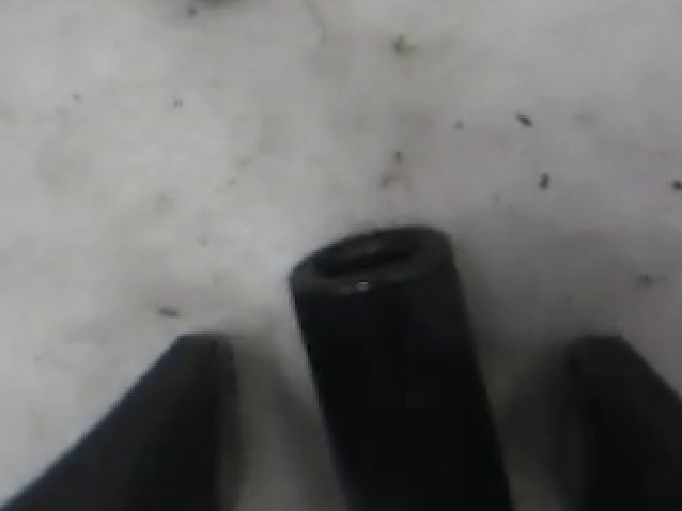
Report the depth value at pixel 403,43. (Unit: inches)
Approximately 4.5 in.
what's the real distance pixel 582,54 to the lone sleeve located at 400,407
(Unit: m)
I get 0.043 m.
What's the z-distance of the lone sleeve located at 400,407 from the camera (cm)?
I'd estimate 11.2 cm.
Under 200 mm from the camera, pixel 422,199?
Yes.
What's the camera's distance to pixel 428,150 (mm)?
118 mm, roughly.
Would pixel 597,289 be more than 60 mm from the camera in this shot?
Yes.
